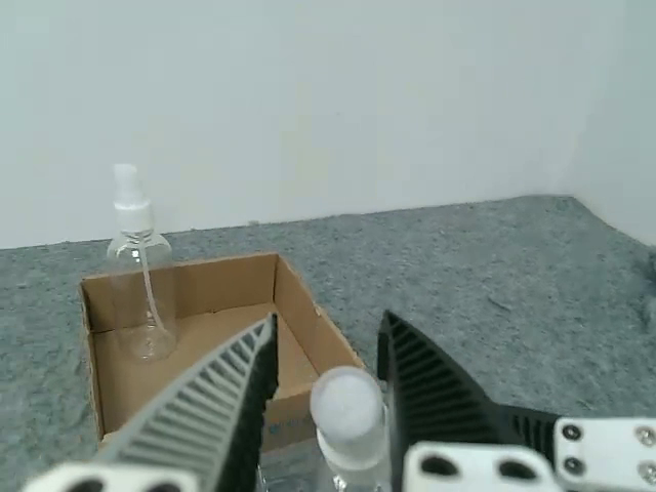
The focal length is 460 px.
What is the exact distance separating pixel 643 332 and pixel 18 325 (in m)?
0.661

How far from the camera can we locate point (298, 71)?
1.820 feet

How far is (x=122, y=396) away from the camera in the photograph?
37.8 centimetres

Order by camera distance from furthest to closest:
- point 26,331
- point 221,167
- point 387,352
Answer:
point 221,167 > point 26,331 > point 387,352

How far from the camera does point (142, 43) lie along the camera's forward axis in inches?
18.67

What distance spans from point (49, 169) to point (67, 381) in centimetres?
25.2

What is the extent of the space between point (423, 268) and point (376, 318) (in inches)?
5.18

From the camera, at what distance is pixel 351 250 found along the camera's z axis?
0.606 metres

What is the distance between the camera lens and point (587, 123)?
0.786 m

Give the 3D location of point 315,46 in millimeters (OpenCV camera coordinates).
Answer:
(-13, -243, 545)

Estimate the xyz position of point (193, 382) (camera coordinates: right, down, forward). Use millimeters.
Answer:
(-28, 27, 97)

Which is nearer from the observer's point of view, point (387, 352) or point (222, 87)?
point (387, 352)

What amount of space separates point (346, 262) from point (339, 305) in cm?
8.8

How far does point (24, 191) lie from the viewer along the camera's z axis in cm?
50.2

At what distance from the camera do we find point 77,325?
43.1 centimetres

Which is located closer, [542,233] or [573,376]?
[573,376]

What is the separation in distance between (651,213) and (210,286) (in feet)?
2.242

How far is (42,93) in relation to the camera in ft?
1.516

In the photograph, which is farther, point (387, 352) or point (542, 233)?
point (542, 233)

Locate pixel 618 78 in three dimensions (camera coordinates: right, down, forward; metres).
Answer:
(0.453, -0.271, 0.718)

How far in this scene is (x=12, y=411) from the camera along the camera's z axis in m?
0.342

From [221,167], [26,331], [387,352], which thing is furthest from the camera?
[221,167]

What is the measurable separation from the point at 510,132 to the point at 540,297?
0.302 meters
